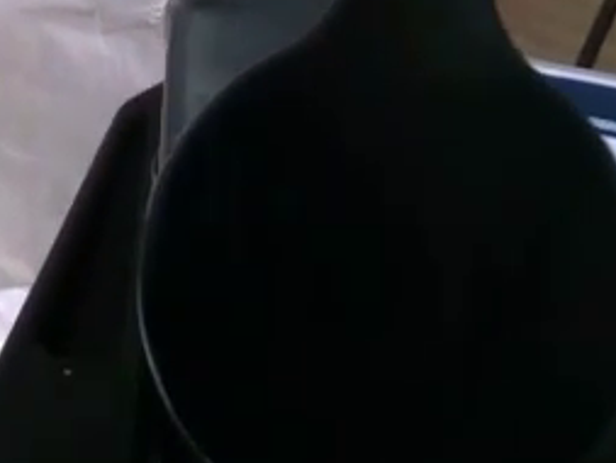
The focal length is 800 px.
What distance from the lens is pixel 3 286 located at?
0.328m

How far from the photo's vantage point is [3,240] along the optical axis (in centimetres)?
33.2

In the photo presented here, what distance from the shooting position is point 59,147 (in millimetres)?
325

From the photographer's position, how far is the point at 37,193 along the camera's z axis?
328 millimetres

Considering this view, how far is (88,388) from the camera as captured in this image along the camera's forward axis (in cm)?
7.7

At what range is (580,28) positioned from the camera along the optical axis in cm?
26.2

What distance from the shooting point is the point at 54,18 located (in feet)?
1.081
